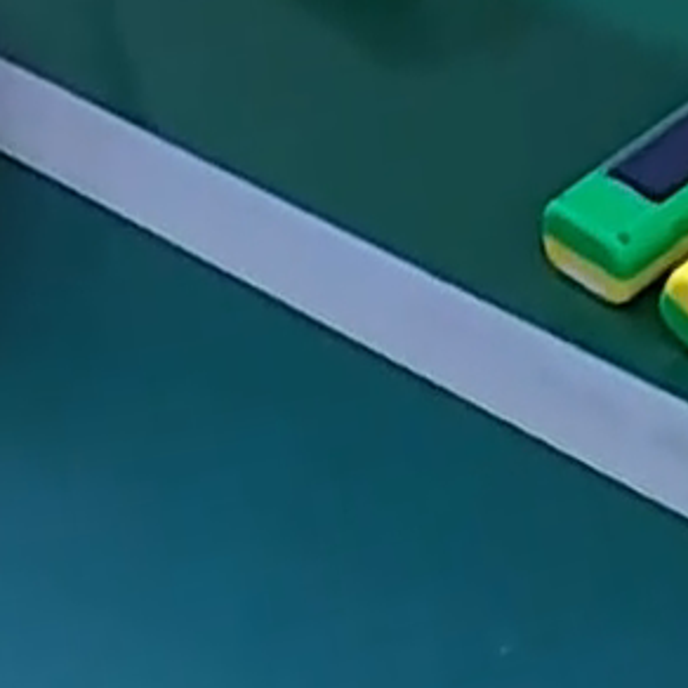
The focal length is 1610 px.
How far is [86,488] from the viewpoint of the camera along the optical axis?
0.517m

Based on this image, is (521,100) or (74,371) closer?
(74,371)

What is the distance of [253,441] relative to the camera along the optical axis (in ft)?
1.711

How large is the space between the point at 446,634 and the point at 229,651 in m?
0.063

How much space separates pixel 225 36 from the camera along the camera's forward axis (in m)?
0.981

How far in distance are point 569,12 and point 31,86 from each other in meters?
0.343

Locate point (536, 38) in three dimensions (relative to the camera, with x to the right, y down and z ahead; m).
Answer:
(0.108, -0.170, 0.915)

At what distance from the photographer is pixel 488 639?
1.502 feet

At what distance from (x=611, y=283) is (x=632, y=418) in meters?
0.061

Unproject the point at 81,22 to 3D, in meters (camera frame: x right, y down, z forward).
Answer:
(-0.150, -0.185, 0.985)

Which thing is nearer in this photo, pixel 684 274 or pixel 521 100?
pixel 684 274

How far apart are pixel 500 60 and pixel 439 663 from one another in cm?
54.5

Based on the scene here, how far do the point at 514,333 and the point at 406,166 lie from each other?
444 mm

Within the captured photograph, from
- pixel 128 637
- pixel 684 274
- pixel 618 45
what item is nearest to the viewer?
pixel 128 637

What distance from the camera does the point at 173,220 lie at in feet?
2.071

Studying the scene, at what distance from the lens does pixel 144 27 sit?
984mm

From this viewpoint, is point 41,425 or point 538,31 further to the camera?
point 538,31

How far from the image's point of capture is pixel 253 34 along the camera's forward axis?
0.976 metres

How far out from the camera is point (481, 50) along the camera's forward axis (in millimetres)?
934

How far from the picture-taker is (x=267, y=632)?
0.470 metres

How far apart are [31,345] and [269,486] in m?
0.116

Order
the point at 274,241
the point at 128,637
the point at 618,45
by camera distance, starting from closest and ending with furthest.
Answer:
1. the point at 128,637
2. the point at 274,241
3. the point at 618,45

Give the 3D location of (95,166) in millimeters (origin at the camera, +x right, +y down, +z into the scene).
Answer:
(-94, -67, 645)
